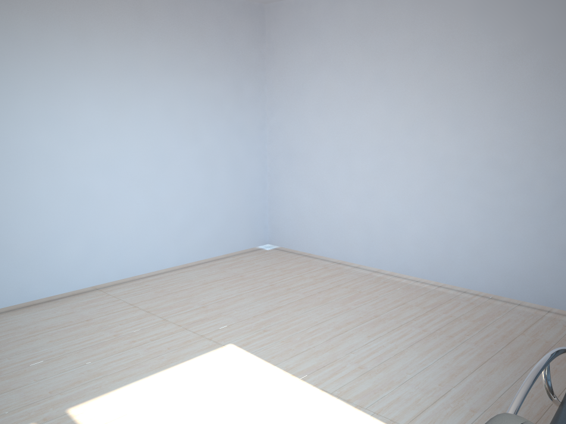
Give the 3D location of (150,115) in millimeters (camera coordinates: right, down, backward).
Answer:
(-1320, -963, -5301)

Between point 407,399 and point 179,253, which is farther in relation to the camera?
point 179,253

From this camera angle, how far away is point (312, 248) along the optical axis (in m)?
6.21

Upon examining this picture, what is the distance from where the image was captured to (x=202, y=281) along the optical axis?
5323mm

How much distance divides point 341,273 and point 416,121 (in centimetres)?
173

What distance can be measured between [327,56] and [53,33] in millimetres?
2698

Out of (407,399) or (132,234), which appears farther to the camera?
(132,234)

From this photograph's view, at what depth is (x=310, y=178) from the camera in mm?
6081

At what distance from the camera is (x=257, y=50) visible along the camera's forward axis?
6217 millimetres

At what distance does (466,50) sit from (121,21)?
3161 millimetres

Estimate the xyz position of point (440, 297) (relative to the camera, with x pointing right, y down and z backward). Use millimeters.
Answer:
(1440, 782, -4794)

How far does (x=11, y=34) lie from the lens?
4299mm

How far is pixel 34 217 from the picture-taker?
15.1ft

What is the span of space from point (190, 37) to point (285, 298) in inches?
114

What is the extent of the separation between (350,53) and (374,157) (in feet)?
3.63

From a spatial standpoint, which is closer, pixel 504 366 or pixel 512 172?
pixel 504 366

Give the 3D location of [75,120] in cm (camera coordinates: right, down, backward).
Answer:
(-186, -82, -476)

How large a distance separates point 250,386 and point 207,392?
0.26m

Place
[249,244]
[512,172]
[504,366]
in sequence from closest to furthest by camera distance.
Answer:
[504,366]
[512,172]
[249,244]

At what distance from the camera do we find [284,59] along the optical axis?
613 cm

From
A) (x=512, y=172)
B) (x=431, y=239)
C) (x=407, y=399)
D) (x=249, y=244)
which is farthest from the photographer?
(x=249, y=244)

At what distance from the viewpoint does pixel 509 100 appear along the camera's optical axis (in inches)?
174

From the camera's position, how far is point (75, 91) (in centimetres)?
473
